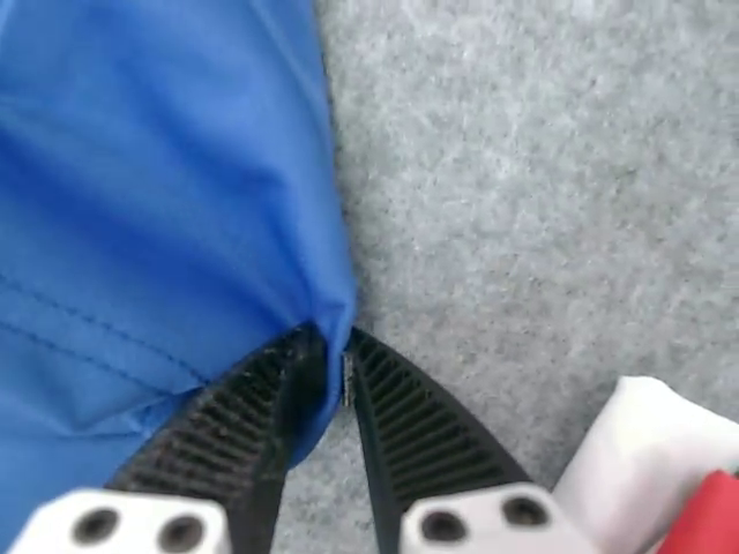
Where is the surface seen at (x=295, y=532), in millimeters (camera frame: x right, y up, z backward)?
(-17, -67, -135)

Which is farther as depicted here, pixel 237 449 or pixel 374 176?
pixel 374 176

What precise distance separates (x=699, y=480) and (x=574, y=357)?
0.131ft

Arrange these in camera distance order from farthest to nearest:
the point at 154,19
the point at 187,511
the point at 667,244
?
the point at 667,244
the point at 154,19
the point at 187,511

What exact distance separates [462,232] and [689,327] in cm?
6.5

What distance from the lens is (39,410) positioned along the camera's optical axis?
122 millimetres

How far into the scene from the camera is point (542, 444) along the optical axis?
136 millimetres

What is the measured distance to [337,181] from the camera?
12.4 centimetres

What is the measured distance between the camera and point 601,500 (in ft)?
0.42

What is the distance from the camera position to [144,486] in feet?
0.27

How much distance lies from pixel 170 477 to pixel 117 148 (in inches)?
2.92

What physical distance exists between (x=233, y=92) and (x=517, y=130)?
0.216 ft

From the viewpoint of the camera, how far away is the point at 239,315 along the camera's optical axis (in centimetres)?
12.8

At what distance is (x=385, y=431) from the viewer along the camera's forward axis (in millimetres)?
96

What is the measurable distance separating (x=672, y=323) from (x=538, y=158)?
56mm

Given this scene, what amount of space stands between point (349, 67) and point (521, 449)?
104 millimetres

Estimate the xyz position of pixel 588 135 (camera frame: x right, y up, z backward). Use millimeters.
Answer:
(54, 32, -126)

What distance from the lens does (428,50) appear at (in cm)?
12.1

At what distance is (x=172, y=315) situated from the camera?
0.13 metres

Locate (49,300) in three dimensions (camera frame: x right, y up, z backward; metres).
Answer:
(-0.073, -0.007, -0.122)

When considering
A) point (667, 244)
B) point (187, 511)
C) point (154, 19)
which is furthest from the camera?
point (667, 244)

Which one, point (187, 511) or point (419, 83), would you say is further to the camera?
point (419, 83)
